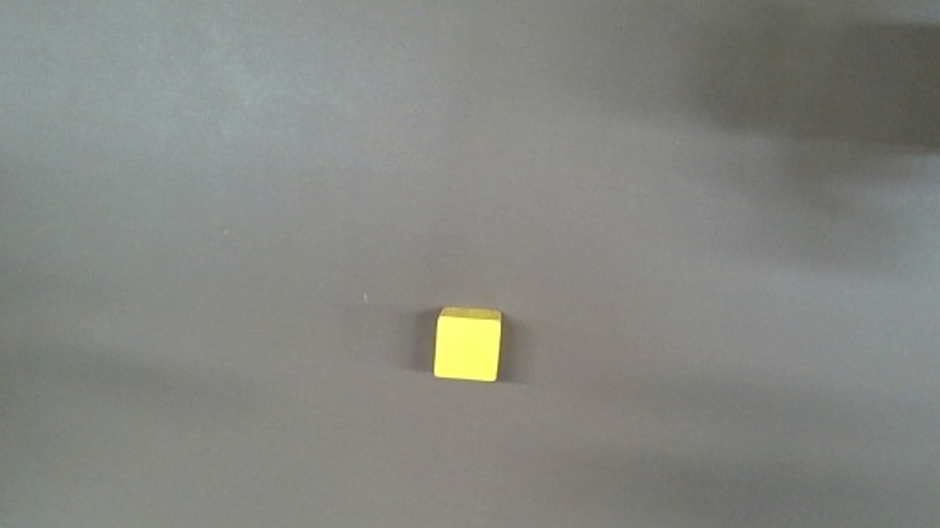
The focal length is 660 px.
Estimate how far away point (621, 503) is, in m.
0.59
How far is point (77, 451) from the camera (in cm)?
60.5
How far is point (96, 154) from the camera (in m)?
0.56
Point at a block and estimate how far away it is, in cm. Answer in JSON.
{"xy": [469, 344], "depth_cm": 51.5}
